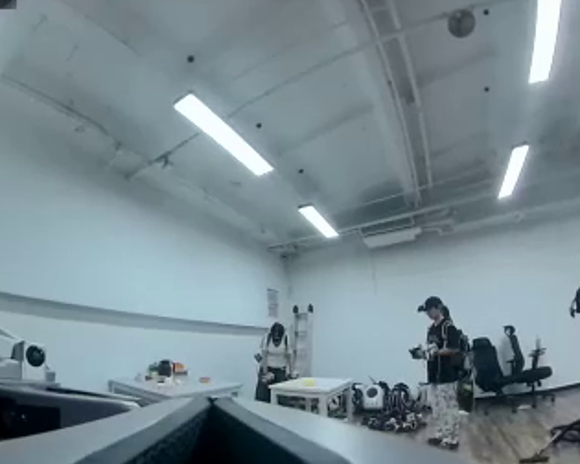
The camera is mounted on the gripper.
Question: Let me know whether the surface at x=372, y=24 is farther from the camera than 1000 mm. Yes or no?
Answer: yes

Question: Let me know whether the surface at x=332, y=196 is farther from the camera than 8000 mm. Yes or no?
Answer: no

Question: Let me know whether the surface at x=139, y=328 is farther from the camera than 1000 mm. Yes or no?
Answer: yes

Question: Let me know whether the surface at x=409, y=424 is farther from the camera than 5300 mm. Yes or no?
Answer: no

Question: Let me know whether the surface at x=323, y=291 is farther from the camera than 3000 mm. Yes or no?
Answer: yes

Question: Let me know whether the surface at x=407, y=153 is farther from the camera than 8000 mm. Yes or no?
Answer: no

